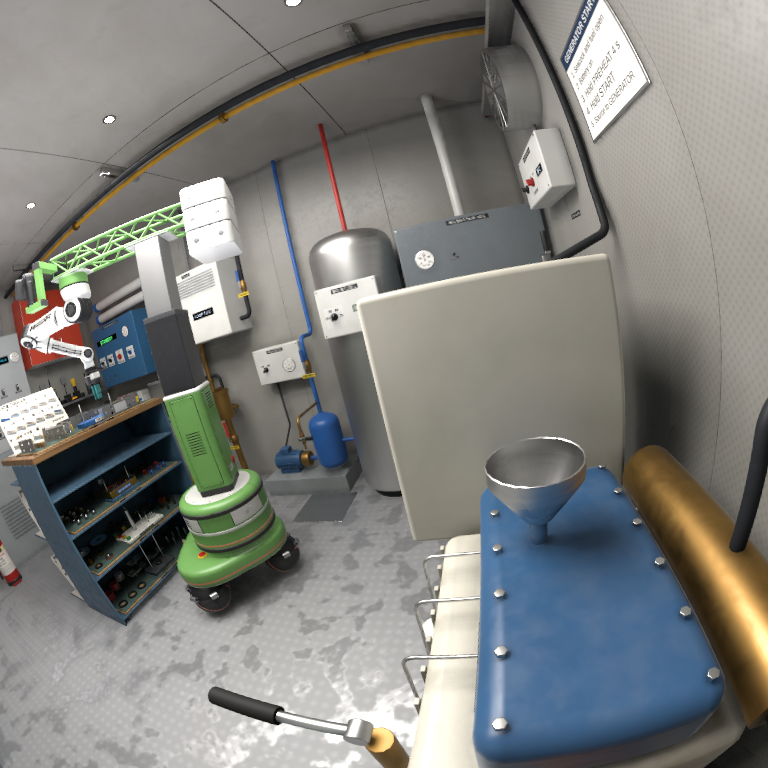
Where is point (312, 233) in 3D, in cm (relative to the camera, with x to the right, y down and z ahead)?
(-45.3, -95.3, 215.0)

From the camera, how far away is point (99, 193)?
1.40 metres

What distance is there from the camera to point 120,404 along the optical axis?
4.918 feet

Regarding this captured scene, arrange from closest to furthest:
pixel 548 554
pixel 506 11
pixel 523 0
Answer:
pixel 548 554
pixel 523 0
pixel 506 11

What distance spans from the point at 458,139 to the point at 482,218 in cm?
72.9

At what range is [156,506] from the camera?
1.78 meters

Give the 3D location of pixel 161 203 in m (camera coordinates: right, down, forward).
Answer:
(-1.579, -1.281, 2.037)

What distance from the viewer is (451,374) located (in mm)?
625

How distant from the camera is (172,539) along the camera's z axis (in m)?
1.78

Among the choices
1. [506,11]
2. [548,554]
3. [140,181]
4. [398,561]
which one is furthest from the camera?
[140,181]

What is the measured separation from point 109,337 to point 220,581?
2.44m

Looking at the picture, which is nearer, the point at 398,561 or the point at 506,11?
the point at 506,11

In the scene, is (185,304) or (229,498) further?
(185,304)

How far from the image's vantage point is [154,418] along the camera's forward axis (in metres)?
1.81

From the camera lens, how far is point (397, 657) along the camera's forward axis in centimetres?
95.9

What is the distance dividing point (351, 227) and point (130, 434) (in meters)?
1.89

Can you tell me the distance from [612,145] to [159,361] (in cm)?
160.8

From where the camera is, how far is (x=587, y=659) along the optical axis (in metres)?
0.23

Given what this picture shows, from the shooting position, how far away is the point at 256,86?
3.639 feet

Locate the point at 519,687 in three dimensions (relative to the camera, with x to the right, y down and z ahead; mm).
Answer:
(117, 263, 224)

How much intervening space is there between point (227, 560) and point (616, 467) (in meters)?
1.38

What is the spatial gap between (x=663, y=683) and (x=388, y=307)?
0.63 meters

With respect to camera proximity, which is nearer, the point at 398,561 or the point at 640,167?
the point at 640,167
